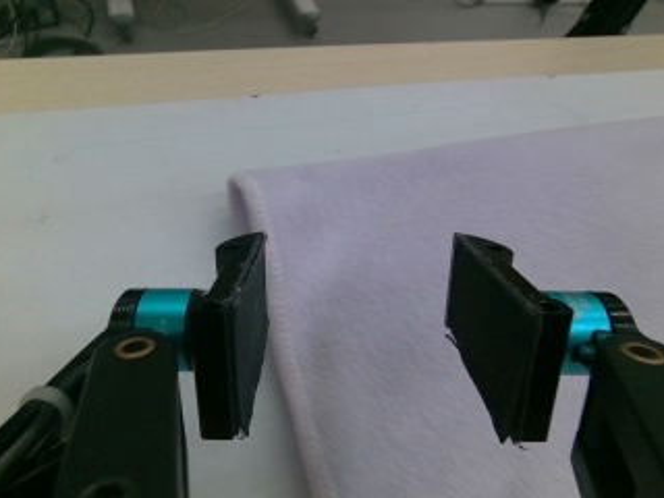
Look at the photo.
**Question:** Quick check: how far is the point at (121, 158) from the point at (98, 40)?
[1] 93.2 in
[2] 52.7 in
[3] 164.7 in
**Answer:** [2]

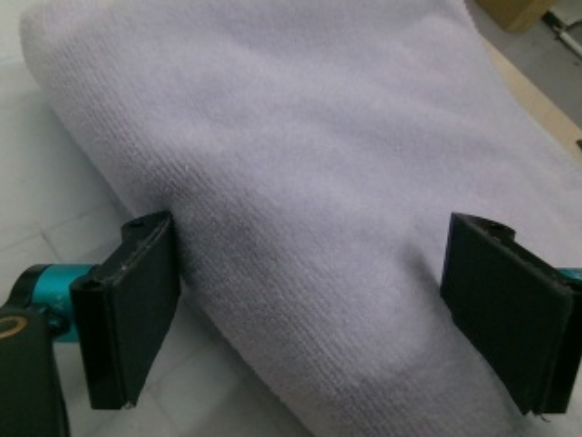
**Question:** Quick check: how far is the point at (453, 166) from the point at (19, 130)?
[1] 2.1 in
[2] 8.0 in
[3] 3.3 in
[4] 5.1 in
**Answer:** [4]

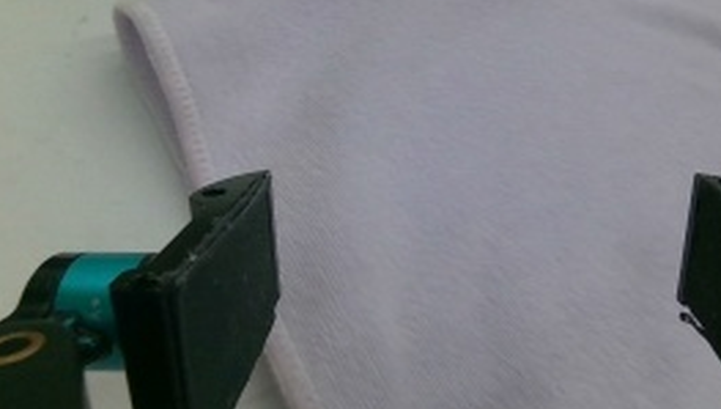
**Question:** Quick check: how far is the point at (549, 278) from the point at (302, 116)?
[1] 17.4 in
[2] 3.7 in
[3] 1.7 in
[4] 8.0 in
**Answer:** [2]

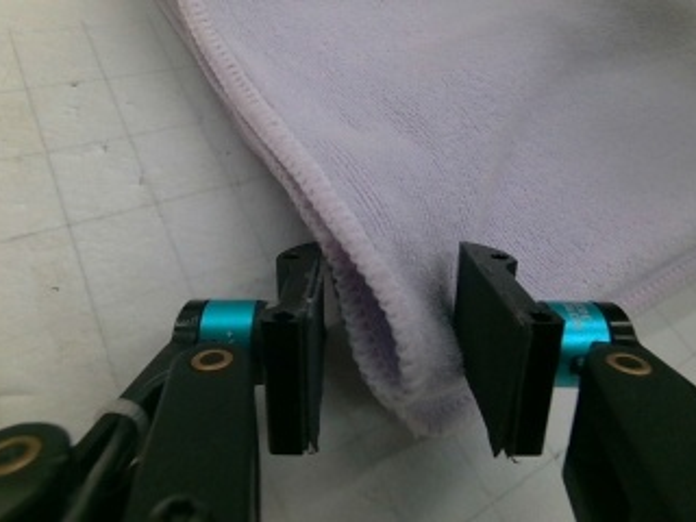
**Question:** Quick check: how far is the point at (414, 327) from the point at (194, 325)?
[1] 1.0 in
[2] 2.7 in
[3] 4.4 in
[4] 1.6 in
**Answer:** [4]

